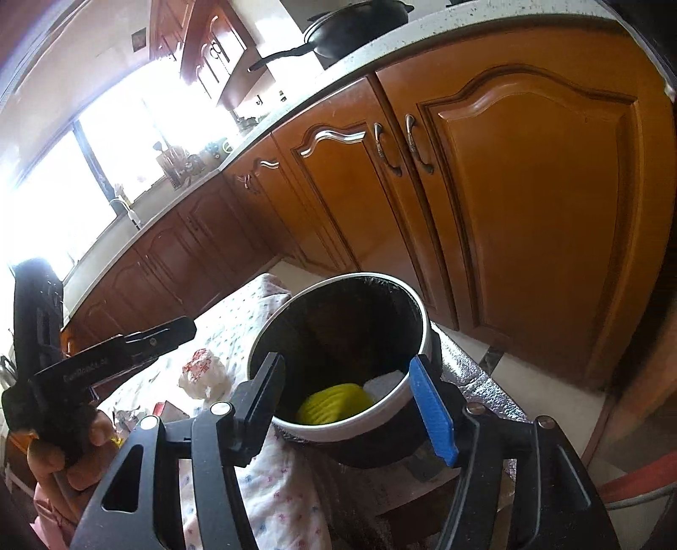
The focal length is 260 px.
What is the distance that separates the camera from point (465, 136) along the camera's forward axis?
30.6 centimetres

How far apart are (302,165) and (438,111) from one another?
468 mm

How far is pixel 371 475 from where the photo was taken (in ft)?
1.051

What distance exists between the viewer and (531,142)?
0.766 feet

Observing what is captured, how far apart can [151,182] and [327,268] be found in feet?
5.277

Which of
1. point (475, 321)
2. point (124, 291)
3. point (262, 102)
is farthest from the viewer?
point (262, 102)

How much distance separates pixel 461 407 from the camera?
76mm

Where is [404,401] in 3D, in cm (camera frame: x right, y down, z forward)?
(4.8, 8.9, 19.2)

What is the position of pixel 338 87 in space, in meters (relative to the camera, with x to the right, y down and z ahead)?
(-0.010, -0.377, 0.379)

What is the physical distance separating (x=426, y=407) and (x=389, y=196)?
50.9cm

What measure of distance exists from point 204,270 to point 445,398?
65.40 inches

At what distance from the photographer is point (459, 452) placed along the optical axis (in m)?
0.061

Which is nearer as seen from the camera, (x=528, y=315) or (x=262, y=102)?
(x=528, y=315)

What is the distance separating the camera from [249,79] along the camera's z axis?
3.967ft

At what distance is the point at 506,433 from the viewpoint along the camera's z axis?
2.51 inches

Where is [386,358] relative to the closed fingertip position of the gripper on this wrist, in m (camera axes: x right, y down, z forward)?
(0.056, 0.056, 0.214)

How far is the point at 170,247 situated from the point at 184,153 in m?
0.760

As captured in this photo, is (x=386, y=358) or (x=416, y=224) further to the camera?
(x=416, y=224)

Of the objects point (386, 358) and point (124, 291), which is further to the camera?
point (124, 291)

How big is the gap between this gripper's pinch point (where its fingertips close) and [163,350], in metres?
0.123

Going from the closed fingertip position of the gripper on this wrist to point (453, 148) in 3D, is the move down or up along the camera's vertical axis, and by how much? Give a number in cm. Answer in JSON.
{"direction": "up", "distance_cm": 25.7}

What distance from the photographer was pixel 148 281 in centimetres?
126.4

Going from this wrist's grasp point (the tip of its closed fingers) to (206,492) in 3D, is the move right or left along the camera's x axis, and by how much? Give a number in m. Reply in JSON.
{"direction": "left", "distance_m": 0.034}

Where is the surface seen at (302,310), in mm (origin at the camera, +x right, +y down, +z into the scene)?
(-53, 27, 337)

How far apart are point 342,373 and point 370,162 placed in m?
0.405

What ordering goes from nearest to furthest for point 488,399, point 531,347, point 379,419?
point 379,419
point 488,399
point 531,347

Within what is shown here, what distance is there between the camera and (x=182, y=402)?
1.063 ft
